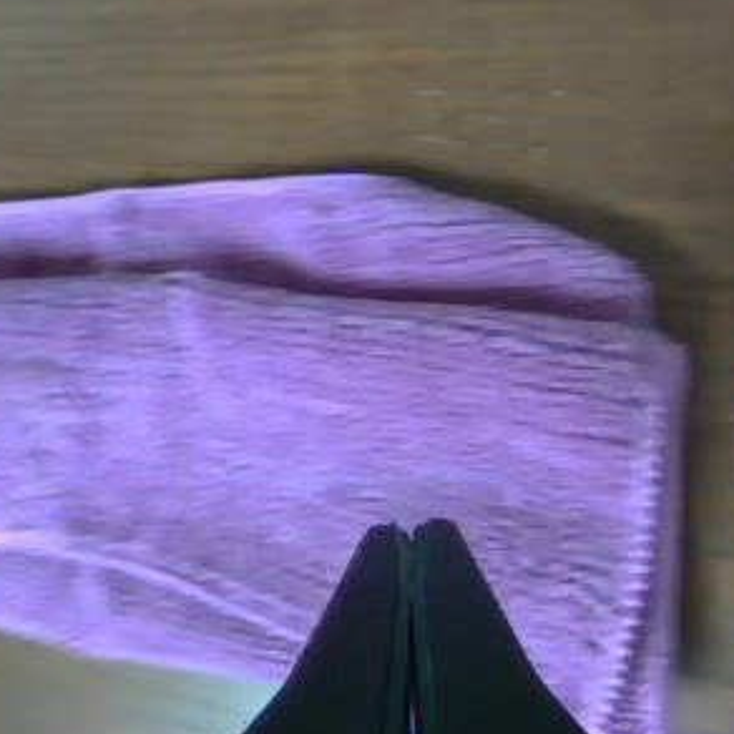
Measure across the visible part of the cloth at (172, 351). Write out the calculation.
Physical size: about 12.6 cm
Endpoints: (121, 659), (201, 185)
Size in pixels = sqrt((201 - 121)^2 + (659 - 185)^2) = 481 px
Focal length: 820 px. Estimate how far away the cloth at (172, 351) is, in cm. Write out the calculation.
Distance from the camera = focal length * physical size / size in pixels = 820 * 12.6 / 481 = 21.5 cm
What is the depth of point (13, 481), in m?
0.21
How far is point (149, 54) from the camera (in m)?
0.24
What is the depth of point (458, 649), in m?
0.07
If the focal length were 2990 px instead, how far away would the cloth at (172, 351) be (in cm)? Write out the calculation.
Distance from the camera = focal length * physical size / size in pixels = 2990 * 12.6 / 481 = 78.3 cm
